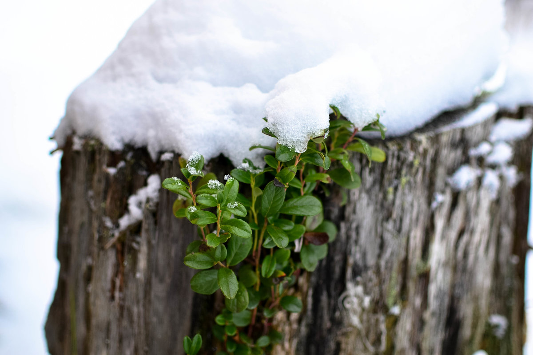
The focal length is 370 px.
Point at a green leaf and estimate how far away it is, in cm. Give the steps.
Position in the image: (302, 206)
Endpoints: (280, 208), (321, 205)
Span in pixels = √((321 − 280)² + (208 − 205)²) = 41 px
Physical span ≈ 2.1 cm
Depth = focal length × physical span ÷ span in pixels = 370 × 2.1 ÷ 41 = 19.0 cm
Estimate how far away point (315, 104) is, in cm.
17.7
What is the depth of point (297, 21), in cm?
24.1
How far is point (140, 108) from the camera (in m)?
0.241
